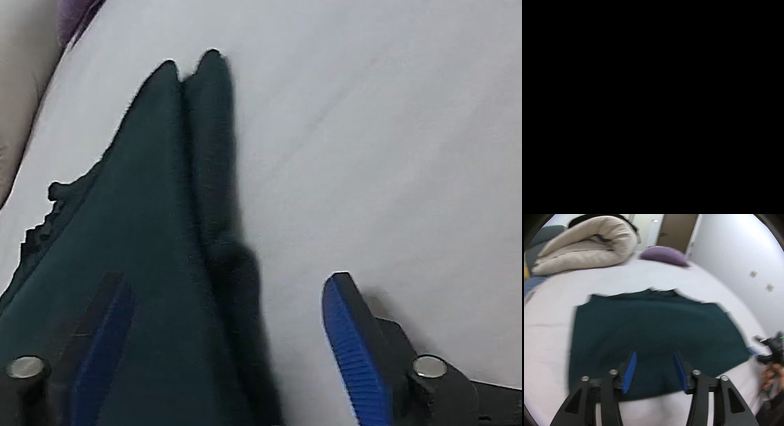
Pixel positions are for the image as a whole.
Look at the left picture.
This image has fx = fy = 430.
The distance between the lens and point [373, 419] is 7.4 centimetres.
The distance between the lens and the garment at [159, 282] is 19.1 centimetres.
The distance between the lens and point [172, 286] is 18.3 centimetres.
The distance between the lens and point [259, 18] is 23.0 centimetres.
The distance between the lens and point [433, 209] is 11.5 centimetres.
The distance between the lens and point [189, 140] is 22.5 centimetres.
